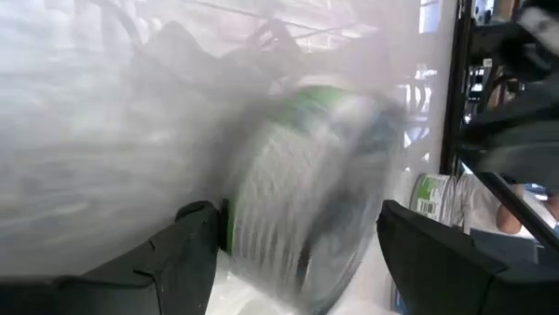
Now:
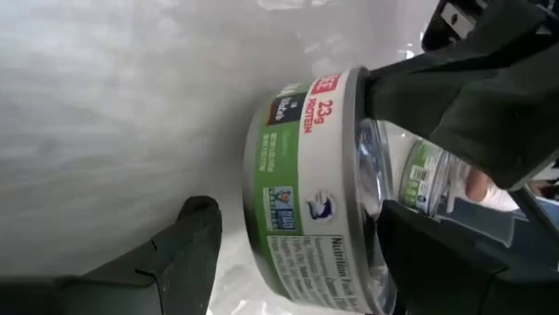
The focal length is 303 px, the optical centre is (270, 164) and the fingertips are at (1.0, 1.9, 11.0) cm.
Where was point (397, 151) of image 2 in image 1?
[402, 187]
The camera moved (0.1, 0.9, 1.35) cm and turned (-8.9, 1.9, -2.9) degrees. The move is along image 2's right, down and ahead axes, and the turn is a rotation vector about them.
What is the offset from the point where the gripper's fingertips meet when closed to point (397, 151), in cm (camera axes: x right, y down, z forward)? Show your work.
Match in image 1: (402, 187)
Lens distortion: small
Without the rotation = (402, 187) rotated by (8.9, -1.9, 2.9) degrees = (390, 146)
Parallax in x = 390 - 397 = -7 px, too small to triangulate
Depth by eye ≈ 29.5 cm
Right of the camera = (x - centre x) × depth / focal length = (397 - 270) × 29.5 / 303 = 12.4 cm
Down from the camera = (y - centre y) × depth / focal length = (151 - 164) × 29.5 / 303 = -1.3 cm
From the fingertips = (right, down, depth) - fingertips = (12.4, -1.3, 29.5) - (1.0, 1.9, 11.0) = (11.4, -3.2, 18.5) cm
Would the fingertips close on that exact spot? no
